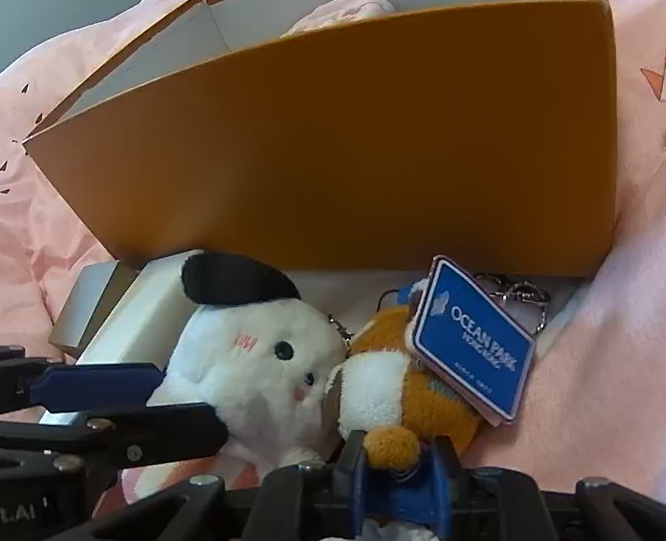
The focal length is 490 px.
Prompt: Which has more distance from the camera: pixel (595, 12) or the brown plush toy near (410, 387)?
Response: The brown plush toy near (410, 387) is deeper.

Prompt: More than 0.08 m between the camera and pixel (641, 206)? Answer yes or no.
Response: Yes

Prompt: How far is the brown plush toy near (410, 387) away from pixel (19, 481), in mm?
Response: About 112 mm.

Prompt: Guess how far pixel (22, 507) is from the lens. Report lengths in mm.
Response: Around 80 mm.

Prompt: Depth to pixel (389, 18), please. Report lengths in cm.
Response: Its depth is about 13.2 cm.

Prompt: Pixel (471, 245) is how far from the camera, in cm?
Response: Pixel (471, 245) sits about 19.8 cm away.

